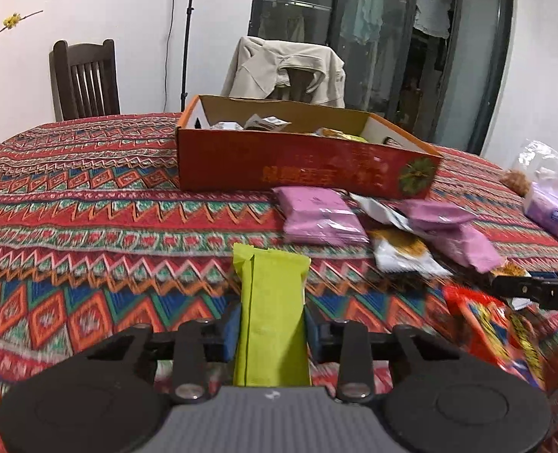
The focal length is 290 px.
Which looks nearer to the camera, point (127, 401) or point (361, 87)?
point (127, 401)

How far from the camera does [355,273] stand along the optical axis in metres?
0.217

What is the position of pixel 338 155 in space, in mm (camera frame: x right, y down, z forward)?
(64, -76, 295)

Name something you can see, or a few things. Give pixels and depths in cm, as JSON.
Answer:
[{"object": "lime-green snack bar", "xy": [273, 308], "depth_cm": 13.8}, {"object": "white cracker packet", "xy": [403, 251], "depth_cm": 22.2}, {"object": "long orange cardboard box", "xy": [299, 167], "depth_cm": 29.7}, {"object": "red snack bag", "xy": [497, 327], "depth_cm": 14.3}, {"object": "counter", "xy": [85, 221], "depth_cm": 22.3}]

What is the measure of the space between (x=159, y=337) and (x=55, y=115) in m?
0.858

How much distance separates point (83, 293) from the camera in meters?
0.158

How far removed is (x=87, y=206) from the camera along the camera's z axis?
0.245 meters

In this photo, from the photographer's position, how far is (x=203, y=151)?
267 millimetres

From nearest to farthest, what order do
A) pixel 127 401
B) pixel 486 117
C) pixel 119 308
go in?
pixel 127 401 < pixel 119 308 < pixel 486 117

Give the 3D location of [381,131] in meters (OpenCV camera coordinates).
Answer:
(0.180, -0.167, 0.459)

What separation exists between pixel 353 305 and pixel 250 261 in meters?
0.080

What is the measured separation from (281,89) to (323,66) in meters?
0.221

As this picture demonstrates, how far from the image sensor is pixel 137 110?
4.105 ft

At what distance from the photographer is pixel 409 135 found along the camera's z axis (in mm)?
390

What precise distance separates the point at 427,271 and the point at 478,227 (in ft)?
0.663

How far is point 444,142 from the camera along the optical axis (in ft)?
7.316

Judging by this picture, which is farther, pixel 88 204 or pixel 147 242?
pixel 88 204

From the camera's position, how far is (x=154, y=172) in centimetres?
32.0
